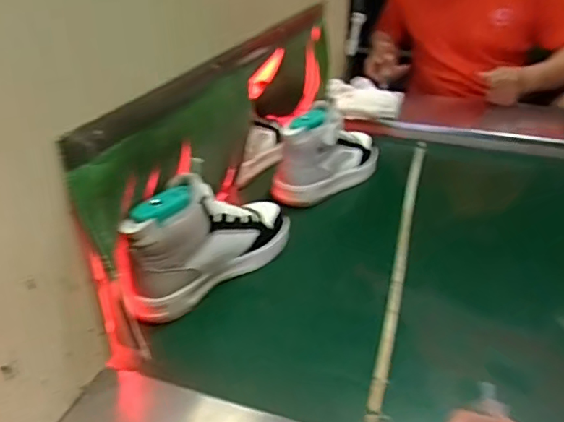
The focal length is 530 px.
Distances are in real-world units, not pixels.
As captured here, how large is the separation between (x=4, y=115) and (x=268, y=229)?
1.131 ft

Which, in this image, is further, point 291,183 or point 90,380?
point 291,183

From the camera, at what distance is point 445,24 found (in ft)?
4.49

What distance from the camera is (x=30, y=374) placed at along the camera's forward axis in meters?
0.42

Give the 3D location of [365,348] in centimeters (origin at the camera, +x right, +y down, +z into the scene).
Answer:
(9.2, 15.1, 58.0)

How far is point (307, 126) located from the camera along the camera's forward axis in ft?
2.69

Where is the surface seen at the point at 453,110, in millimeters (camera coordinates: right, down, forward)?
(453, -264, 1392)

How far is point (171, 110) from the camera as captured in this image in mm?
559

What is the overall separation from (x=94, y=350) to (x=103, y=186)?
0.16 metres

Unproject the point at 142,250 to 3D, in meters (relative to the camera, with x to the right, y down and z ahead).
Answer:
(-0.150, 0.042, 0.565)

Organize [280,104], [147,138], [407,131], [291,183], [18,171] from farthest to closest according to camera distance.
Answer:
[407,131]
[280,104]
[291,183]
[147,138]
[18,171]

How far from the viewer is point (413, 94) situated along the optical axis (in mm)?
1532

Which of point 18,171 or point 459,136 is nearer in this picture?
point 18,171

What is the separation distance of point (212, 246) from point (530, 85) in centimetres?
91.5

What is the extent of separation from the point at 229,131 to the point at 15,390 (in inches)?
17.22

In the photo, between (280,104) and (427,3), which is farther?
(427,3)

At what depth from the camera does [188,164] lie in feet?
2.03

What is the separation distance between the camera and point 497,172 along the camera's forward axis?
1064 mm

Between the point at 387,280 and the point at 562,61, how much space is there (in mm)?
770

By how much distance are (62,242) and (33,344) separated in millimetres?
83

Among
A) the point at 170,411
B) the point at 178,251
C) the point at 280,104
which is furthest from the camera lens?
the point at 280,104

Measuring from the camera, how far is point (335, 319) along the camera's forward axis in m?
0.63

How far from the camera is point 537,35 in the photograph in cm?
128.7
